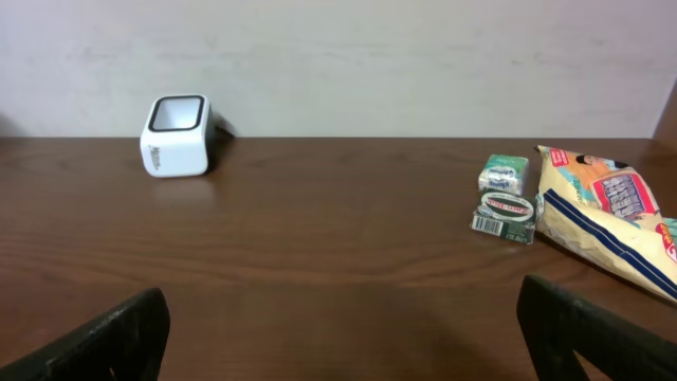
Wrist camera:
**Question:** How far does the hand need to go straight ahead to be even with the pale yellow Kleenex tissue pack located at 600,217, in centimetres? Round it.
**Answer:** 20 centimetres

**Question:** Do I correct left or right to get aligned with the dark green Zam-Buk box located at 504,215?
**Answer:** Right

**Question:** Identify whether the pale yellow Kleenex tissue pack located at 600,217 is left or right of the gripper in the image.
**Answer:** Right

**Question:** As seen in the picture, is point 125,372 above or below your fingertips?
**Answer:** Below

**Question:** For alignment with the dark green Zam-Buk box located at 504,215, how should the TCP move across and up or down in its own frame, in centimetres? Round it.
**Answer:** 18 centimetres right, 11 centimetres down

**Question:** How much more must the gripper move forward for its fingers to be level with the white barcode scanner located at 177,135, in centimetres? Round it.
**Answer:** 38 centimetres

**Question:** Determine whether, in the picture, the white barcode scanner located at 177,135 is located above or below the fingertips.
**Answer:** Above

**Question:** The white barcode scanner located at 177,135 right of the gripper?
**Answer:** No

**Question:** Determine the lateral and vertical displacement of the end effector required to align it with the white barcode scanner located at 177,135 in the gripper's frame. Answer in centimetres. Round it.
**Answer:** 22 centimetres left, 6 centimetres down

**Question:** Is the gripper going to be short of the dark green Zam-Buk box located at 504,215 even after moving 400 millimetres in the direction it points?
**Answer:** No

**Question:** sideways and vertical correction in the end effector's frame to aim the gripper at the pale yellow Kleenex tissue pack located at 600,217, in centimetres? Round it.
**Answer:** 24 centimetres right, 8 centimetres down

